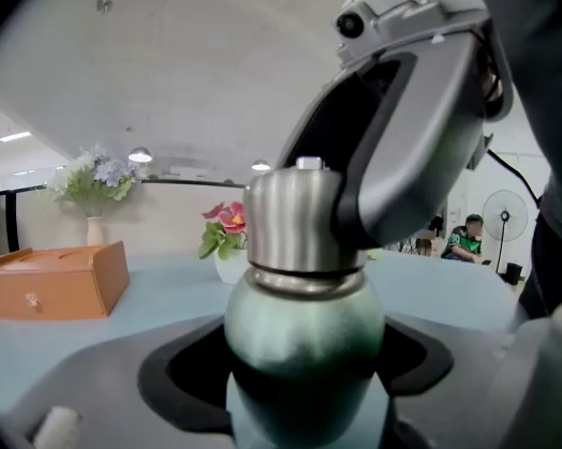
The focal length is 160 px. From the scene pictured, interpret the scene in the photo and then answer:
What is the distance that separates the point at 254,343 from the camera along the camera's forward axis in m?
0.064

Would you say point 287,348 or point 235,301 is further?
point 235,301

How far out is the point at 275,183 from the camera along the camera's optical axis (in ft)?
0.201

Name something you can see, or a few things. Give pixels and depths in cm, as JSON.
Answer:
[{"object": "travel cup", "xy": [302, 332], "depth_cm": 5.8}]

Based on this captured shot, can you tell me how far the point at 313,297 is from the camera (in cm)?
6.2

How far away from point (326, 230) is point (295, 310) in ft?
0.116

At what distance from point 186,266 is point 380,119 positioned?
456 millimetres

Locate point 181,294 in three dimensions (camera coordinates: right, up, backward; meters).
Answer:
(-0.168, -0.113, -0.236)

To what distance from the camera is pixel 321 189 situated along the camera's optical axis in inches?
2.22

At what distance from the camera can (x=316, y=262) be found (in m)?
0.061

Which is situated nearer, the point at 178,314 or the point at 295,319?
the point at 295,319

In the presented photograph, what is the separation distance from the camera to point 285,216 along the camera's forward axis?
2.39 inches

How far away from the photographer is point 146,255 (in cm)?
45.5

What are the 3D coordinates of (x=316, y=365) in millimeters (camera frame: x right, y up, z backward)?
(15, -63, -55)

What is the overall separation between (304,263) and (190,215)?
599 millimetres

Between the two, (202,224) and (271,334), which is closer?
(271,334)

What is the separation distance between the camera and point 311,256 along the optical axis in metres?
0.061

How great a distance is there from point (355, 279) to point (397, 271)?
0.367 meters
